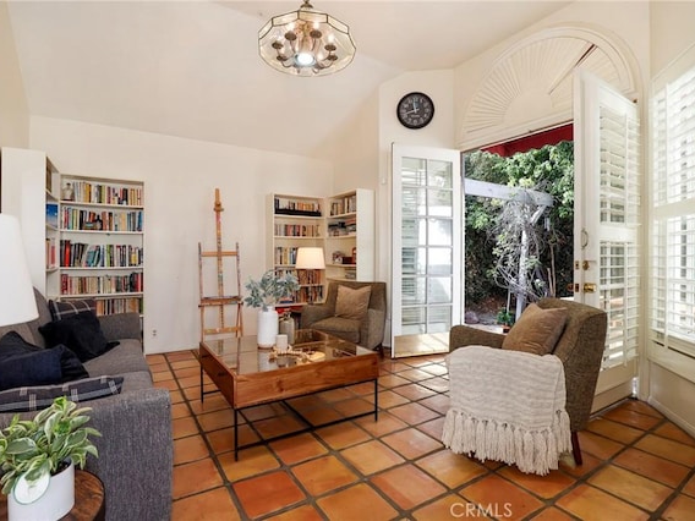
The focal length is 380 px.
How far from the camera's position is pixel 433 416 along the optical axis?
8.50 ft

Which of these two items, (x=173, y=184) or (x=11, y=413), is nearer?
(x=11, y=413)

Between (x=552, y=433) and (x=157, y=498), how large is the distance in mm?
1778

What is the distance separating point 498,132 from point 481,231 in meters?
2.94

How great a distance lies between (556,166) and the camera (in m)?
6.00

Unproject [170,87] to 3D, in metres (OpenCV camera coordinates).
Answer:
(-1.80, -1.76, 3.77)

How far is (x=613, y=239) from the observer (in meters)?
2.58

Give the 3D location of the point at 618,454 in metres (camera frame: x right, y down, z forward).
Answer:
(1.50, 1.08, 2.15)

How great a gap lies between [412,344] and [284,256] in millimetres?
1959

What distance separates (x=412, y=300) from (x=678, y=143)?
249 cm

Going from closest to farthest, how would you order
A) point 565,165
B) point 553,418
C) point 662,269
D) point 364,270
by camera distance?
point 553,418 → point 662,269 → point 364,270 → point 565,165

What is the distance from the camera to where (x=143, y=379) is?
204 cm

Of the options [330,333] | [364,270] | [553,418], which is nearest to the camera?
[553,418]

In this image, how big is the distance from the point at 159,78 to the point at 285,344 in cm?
299

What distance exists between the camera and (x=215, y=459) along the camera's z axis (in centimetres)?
203

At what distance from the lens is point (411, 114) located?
14.3 feet

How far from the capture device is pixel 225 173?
457 centimetres

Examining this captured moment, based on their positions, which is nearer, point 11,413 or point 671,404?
point 11,413

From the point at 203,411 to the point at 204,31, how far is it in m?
3.27

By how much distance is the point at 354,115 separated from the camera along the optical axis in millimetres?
4654

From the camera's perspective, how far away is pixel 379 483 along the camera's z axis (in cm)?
183

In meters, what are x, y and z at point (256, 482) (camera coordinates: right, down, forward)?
(-0.45, 1.09, 1.83)

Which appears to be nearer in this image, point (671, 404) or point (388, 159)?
point (671, 404)
